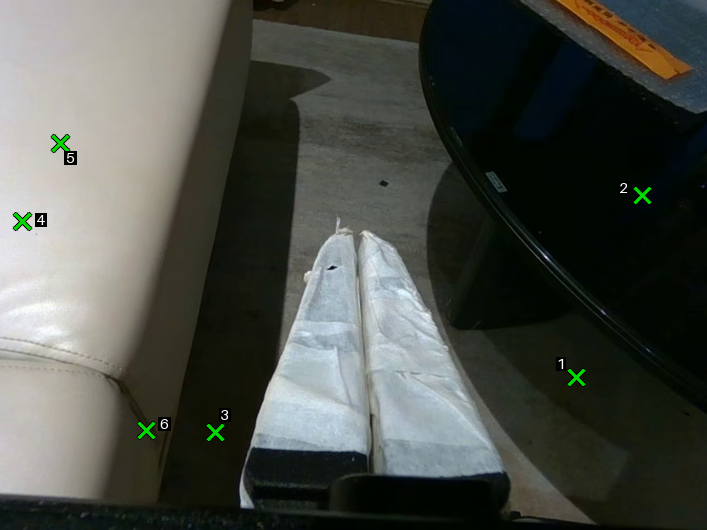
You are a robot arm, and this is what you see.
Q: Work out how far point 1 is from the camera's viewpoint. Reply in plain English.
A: Point 1 sits about 33.9in away.
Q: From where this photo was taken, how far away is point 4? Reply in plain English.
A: Close to 13.2in.
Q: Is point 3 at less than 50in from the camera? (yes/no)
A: Yes
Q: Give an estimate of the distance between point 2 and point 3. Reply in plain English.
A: ~23.9in
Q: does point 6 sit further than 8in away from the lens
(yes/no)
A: Yes
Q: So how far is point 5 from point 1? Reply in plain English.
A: ~33.3in
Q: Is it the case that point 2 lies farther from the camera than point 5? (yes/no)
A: Yes
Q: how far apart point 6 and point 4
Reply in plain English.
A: It's about 7.7in.
